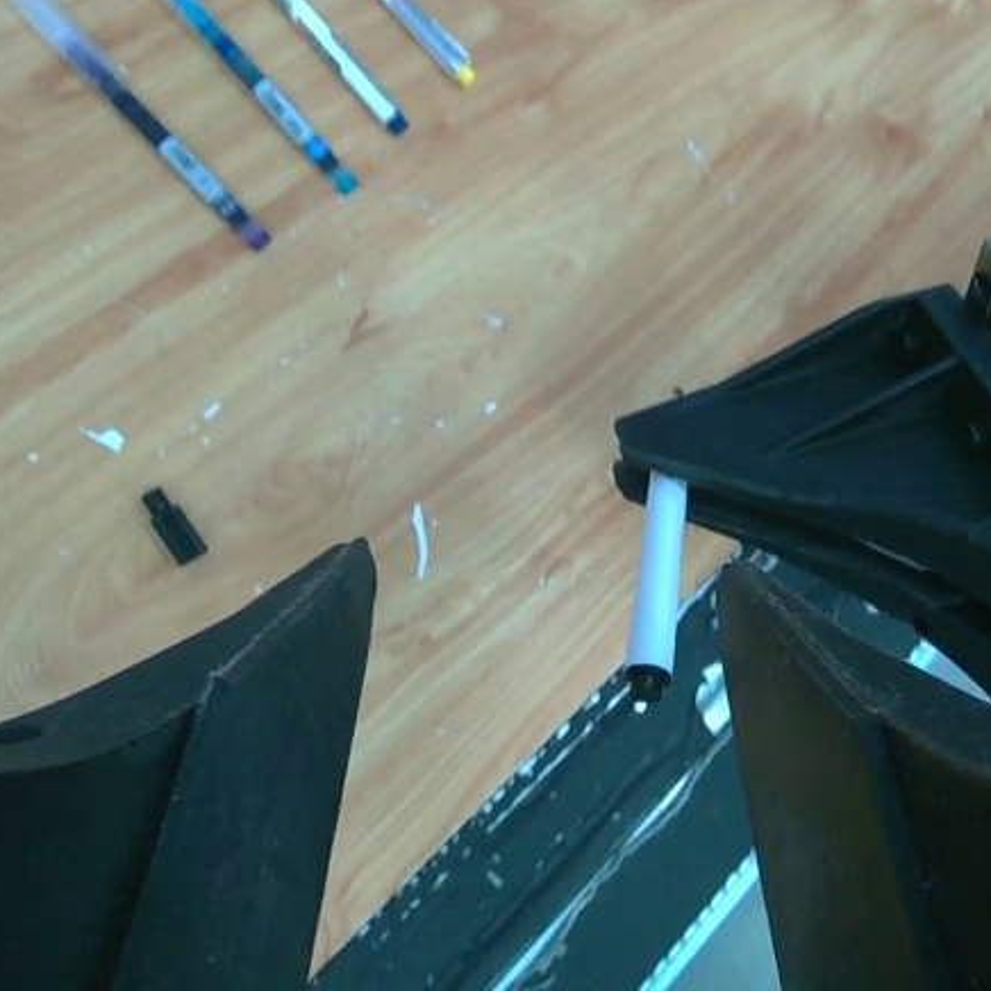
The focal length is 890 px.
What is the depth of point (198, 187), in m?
0.38
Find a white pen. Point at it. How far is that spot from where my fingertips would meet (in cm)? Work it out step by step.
Where the fingertips would meet: pixel (541, 564), depth ~ 14.9 cm
White pen: pixel (660, 571), depth ~ 19.8 cm
Forward = object depth - fingertip depth = 19.8 - 14.9 = 4.9 cm
Right of the fingertips ~ 2.6 cm
Down from the fingertips ~ 0.8 cm
Straight-line distance = sqrt(forward**2 + right**2 + down**2) = sqrt(4.9**2 + 2.6**2 + 0.8**2) = 5.6 cm
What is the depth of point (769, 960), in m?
0.10
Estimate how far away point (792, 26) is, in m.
0.53
